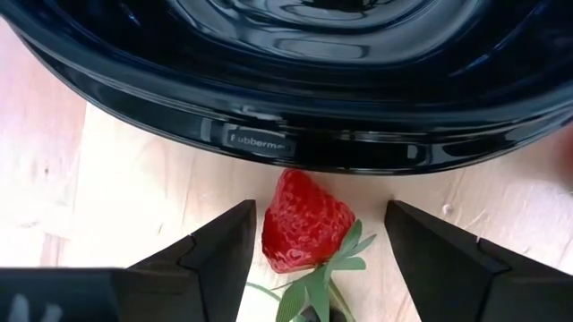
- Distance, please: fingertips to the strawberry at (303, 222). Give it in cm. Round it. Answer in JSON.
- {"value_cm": 2}
